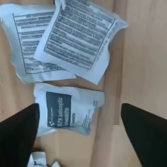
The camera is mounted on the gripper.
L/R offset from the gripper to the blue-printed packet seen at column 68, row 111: Left: 10 mm.
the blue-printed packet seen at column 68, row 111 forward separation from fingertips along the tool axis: 13 mm.
